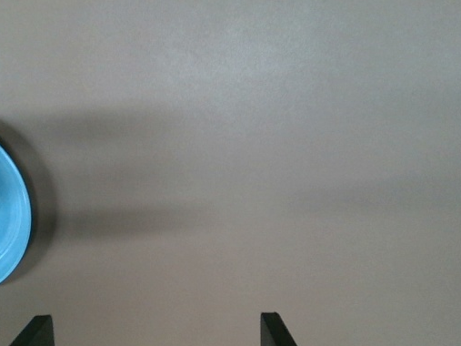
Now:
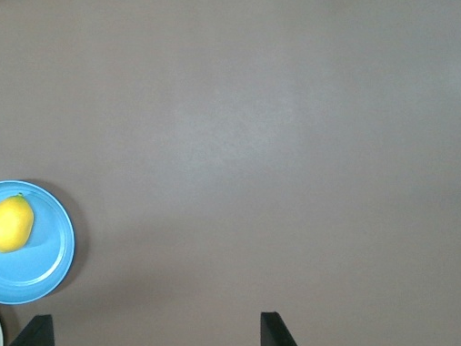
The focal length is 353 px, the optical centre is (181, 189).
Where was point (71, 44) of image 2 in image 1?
out of view
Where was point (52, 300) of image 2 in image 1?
[0, 295]
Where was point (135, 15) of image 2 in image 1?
out of view
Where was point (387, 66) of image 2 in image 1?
out of view
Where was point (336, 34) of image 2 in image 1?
out of view
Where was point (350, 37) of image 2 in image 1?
out of view
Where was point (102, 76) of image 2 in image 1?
out of view
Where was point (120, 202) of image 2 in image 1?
[112, 164]
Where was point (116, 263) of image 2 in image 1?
[98, 253]
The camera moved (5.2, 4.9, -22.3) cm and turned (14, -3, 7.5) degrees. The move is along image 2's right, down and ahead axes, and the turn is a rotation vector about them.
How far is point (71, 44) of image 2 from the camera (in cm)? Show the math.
Same point in image 1: out of view, so can't triangulate
Estimated depth: about 57.6 cm
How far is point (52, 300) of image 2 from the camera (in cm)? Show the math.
Same point in image 1: (0, 295)
Lens distortion: small
With the camera's turn undone = (0, 295) rotated by (-14, 3, -7.5) degrees = (25, 419)
Parallax in y = 419 - 300 = 119 px
Pixels from centre = 419 - 189 = 230 px
Depth = (focal length * move down - pixels from centre * move ahead) / parallax = (353 * 4.9 - 230 * (-22.3)) / 119 = (1729.7 - (-5129)) / 119 = 6858.7 / 119 = 57.6 cm
